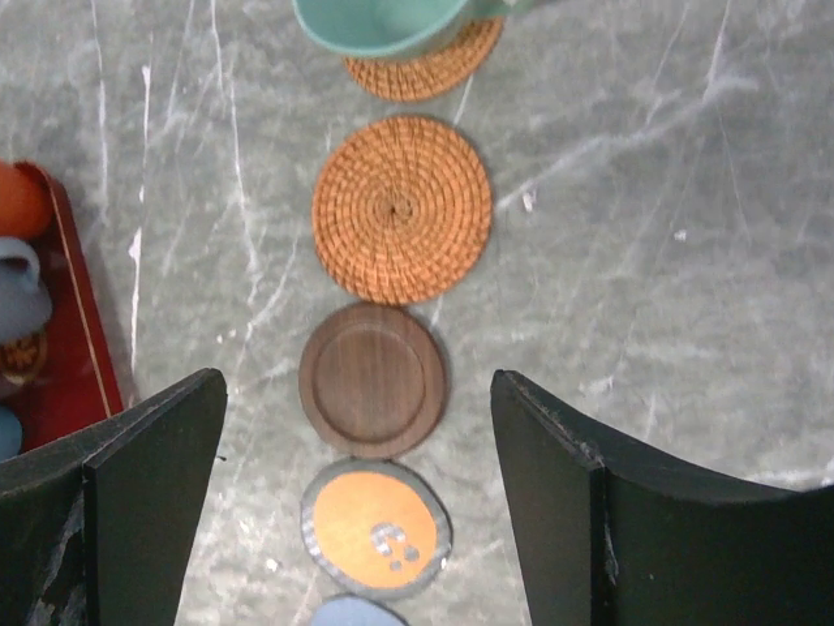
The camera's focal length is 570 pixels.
> Do you know how wide the black-rimmed orange round coaster located at (374, 521) is (centimetres)? Roughly is fine. Return JSON.
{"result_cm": 9}
> Hey, which is nearer the camera, the teal cup located at (366, 29) or the red tray? Return JSON.
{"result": "teal cup"}
> If I drew a straight line from the teal cup located at (366, 29) to the black-rimmed orange round coaster located at (374, 521), how long would it be (centimetres)? Roughly is fine. Return JSON.
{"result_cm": 28}
